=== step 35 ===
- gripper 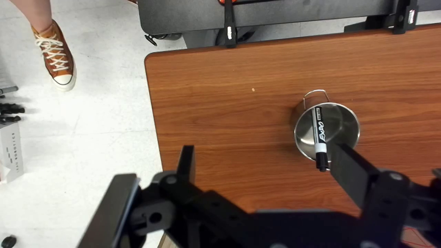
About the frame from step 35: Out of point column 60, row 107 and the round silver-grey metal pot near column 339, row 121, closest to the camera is the round silver-grey metal pot near column 339, row 121.
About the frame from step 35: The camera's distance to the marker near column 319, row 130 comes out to 41.9 cm.
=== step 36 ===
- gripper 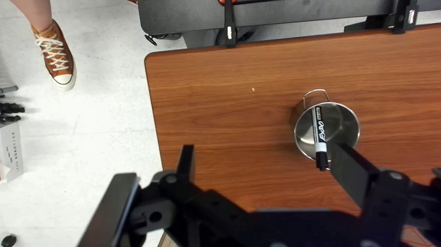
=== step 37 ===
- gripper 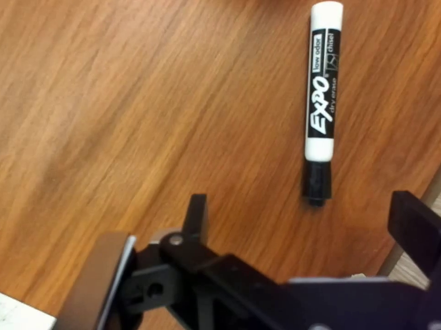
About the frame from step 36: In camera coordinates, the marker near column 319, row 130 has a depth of 41.9 cm.
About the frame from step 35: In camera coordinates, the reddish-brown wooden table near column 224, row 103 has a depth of 45.7 cm.
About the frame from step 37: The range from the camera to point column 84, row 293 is 8.8 cm.
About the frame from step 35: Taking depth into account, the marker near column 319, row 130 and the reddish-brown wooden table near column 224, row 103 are 17.0 cm apart.
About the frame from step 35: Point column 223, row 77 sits 44.5 cm from the camera.
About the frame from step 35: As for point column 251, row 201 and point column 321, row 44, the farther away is point column 251, row 201.
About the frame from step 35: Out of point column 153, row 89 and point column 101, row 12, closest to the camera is point column 153, row 89.
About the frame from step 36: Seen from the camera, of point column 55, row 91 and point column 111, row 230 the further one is point column 55, row 91.
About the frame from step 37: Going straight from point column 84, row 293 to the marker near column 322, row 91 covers 16.1 cm.
